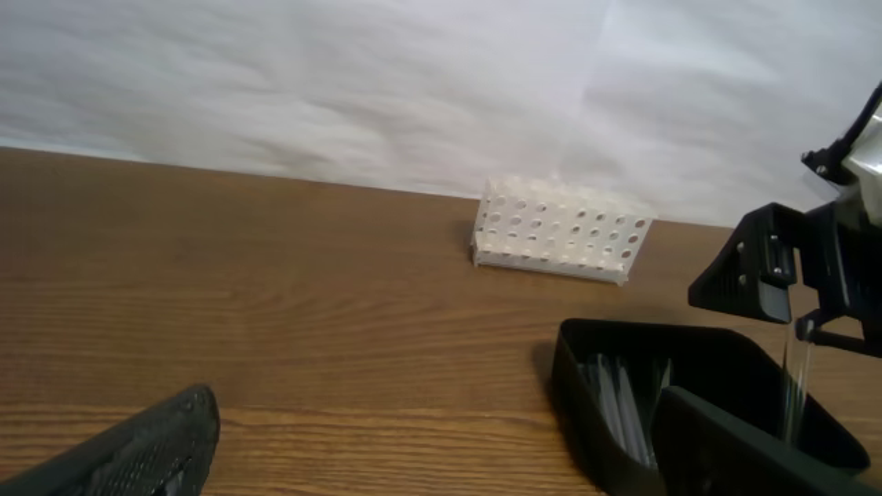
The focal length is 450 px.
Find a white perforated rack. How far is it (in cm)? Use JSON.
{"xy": [553, 228], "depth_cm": 49.0}
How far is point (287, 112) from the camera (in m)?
0.575
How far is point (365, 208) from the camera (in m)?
0.578
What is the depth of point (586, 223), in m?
0.490
